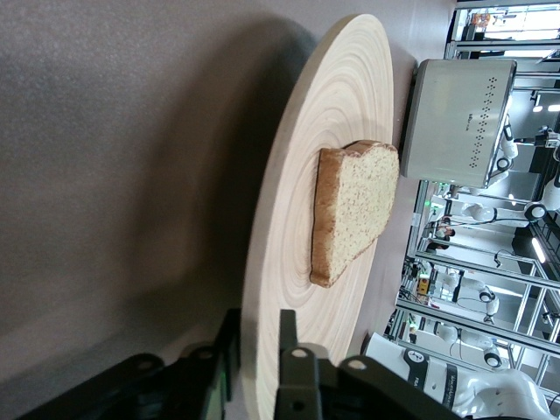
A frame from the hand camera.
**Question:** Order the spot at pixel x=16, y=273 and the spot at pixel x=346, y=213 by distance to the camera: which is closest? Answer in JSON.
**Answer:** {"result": "spot at pixel x=16, y=273"}

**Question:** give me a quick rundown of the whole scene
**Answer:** A slice of bread sits on a round, pale wooden plate, with a black gripper at the edge of the view. A whitish box-shaped appliance with a pattern of dots on its side stands nearby. White robot arms and metal frames fill the background.

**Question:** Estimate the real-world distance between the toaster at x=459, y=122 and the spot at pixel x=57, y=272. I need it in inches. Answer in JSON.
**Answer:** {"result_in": 28.2}

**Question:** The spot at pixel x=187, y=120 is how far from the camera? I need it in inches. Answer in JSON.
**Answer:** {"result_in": 5.9}

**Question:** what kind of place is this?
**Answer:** It looks like a robotics lab or workshop with several robot stations.

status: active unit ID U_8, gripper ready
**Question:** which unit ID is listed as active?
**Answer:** The active unit ID is U_8.

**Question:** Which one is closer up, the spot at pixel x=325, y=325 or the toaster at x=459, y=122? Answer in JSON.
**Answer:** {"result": "spot at pixel x=325, y=325"}

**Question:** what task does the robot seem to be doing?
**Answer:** Handling the plate with bread on it

